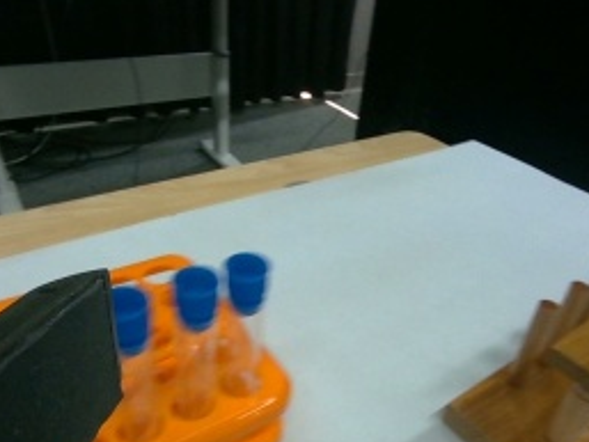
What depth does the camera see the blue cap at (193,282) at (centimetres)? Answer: 17
